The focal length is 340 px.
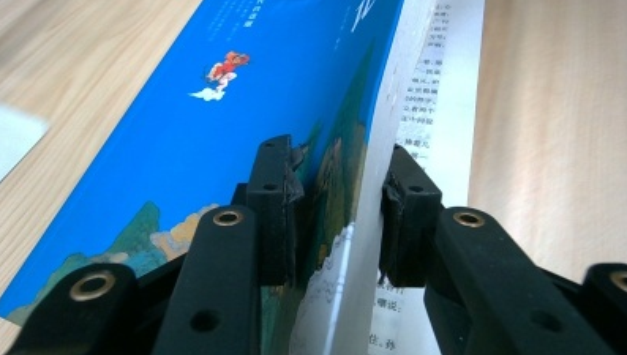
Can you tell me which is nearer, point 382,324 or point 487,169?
point 382,324

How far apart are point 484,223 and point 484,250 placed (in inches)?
0.41

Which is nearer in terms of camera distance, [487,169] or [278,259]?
[278,259]

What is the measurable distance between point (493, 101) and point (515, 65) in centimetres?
3.2

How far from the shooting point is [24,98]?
0.764ft

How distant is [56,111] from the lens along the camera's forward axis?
223 mm

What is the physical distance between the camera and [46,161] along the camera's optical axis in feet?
0.663

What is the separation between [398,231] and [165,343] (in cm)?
5.5

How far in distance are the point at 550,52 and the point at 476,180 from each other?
4.03 inches

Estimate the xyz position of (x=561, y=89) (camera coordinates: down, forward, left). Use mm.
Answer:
(-48, 188, -135)

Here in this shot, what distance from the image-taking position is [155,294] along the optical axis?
6.8cm

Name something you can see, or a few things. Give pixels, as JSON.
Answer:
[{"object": "printed page", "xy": [436, 81]}]

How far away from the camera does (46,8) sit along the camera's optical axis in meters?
0.289

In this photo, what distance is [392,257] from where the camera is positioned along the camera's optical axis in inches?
3.37

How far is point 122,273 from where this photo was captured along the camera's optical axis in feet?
0.200

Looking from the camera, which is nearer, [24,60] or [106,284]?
[106,284]

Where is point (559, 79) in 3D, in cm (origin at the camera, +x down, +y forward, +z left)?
(-5.4, 19.1, -13.7)

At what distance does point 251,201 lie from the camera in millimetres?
80
